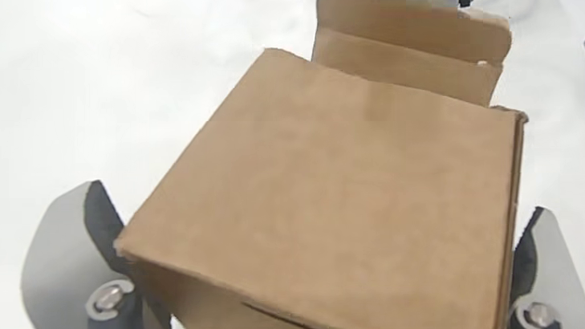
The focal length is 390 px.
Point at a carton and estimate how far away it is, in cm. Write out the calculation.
Pixel: (356, 194)
Edge pixels: (201, 129), (511, 243)
Size in the image = √((511 - 201)² + (243 - 129)²) = 330 px
True size ≈ 8.5 cm
Distance from the camera = focal length · true size / size in the image = 390 · 8.5 / 330 = 10.0 cm
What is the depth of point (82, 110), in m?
0.22
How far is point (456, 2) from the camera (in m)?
0.15
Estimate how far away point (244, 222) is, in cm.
9.0
